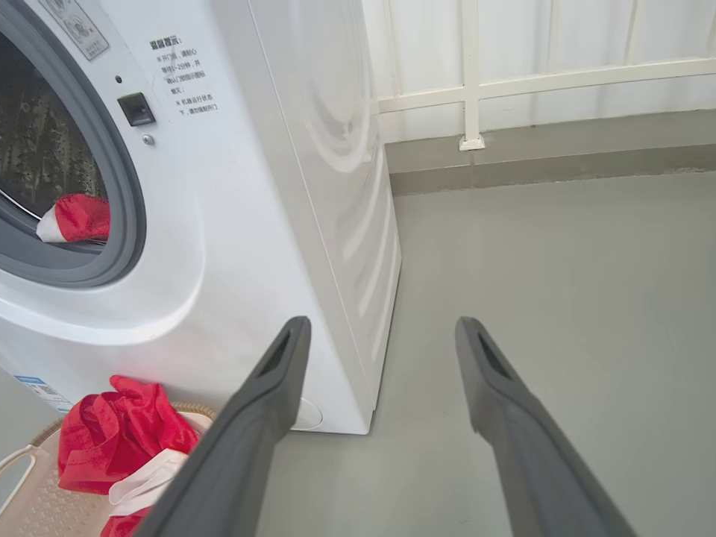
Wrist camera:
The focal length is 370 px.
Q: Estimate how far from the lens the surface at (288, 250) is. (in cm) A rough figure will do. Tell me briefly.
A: The surface at (288, 250) is at a depth of 31 centimetres.
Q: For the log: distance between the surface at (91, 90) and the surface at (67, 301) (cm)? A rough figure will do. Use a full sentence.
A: The actual distance between the surface at (91, 90) and the surface at (67, 301) is close to 30 centimetres.
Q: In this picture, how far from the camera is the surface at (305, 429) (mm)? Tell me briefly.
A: The surface at (305, 429) sits 501 millimetres from the camera.
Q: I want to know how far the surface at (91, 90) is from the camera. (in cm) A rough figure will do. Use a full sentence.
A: Seen from the camera, the surface at (91, 90) lies at a depth of 27 centimetres.
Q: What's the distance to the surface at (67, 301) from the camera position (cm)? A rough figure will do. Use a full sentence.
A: Measured from the camera, the surface at (67, 301) is 46 centimetres away.
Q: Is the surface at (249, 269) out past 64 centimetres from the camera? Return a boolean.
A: false
